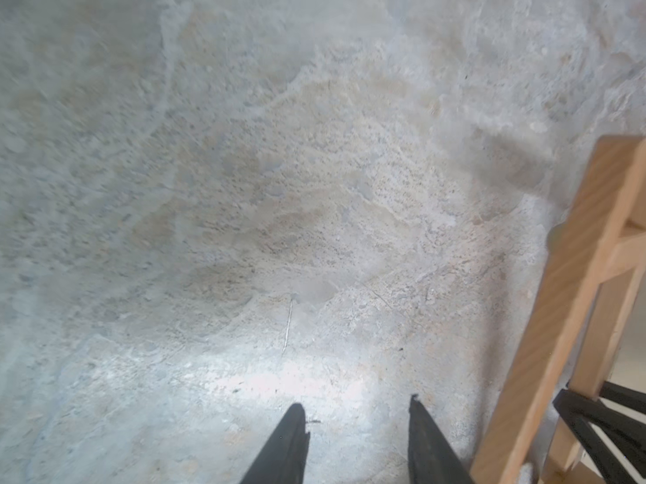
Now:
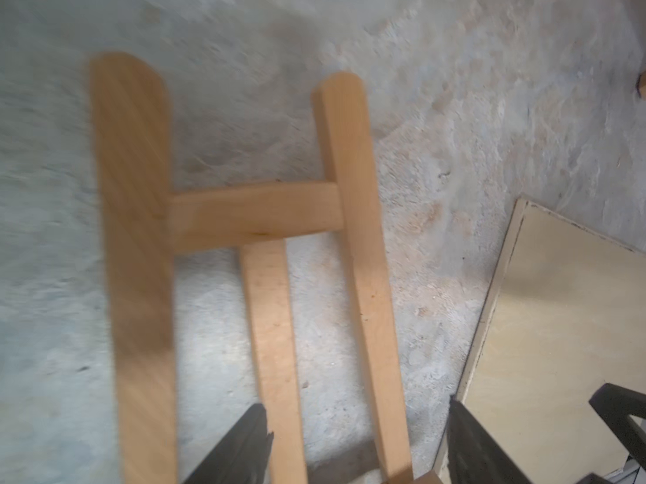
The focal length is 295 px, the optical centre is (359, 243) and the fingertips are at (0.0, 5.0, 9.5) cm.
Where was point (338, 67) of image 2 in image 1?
[551, 164]
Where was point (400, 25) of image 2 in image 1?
[584, 138]
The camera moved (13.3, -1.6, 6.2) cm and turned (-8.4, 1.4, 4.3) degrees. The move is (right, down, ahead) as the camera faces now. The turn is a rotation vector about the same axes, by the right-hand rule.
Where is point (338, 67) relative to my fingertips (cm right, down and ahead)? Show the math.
Match in image 1: (551, 164)
Lens distortion: small
Corrected for the turn = (551, 164) rotated by (8.4, -1.4, -4.3) degrees = (543, 102)
Parallax in x = 543 - 338 = 205 px
Pixels from centre = 543 - 359 = 184 px
Depth = (focal length * move right - pixels from centre * move ahead) / parallax = (295 * 13.3 - 184 * 6.2) / 205 = (3923.5 - 1140.8) / 205 = 2782.7 / 205 = 13.6 cm
Right of the camera ≈ -0.9 cm
Down from the camera ≈ -7.6 cm
Offset = (right, down, depth) - fingertips = (-0.9, -7.6, 13.6) - (0.0, 5.0, 9.5) = (-0.9, -12.6, 4.1) cm
If I closed now, would that point be between the fingertips? no
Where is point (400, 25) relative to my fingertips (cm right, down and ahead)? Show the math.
Match in image 1: (584, 138)
Lens distortion: small
Corrected for the turn = (584, 138) rotated by (8.4, -1.4, -4.3) degrees = (578, 71)
Parallax in x = 578 - 400 = 178 px
Pixels from centre = 578 - 359 = 219 px
Depth = (focal length * move right - pixels from centre * move ahead) / parallax = (295 * 13.3 - 219 * 6.2) / 178 = (3923.5 - 1357.8) / 178 = 2565.7 / 178 = 14.4 cm
Right of the camera ≈ 2.0 cm
Down from the camera ≈ -10.0 cm
Offset = (right, down, depth) - fingertips = (2.0, -10.0, 14.4) - (0.0, 5.0, 9.5) = (2.0, -15.0, 4.9) cm
If I closed now, would that point be between the fingertips? no
